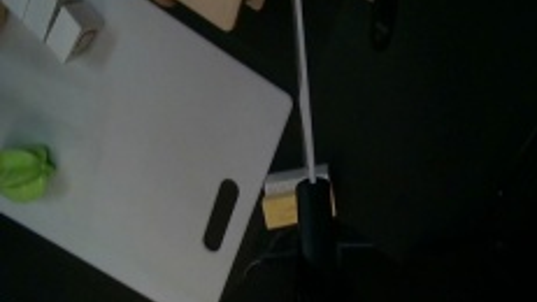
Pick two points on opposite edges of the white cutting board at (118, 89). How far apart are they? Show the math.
Actual size: about 29.0 cm
Endpoints: (26, 226), (168, 16)
Size in the image = sqrt((168 - 26)^2 + (226 - 16)^2) = 254 px
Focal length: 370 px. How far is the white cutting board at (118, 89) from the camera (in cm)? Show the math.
Depth = focal length * actual size / size in the image = 370 * 29.0 / 254 = 42.2 cm
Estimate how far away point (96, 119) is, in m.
0.406
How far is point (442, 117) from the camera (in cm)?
37.0
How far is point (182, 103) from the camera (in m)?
0.392
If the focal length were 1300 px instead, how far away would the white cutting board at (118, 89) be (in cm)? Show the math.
Depth = focal length * actual size / size in the image = 1300 * 29.0 / 254 = 148.4 cm
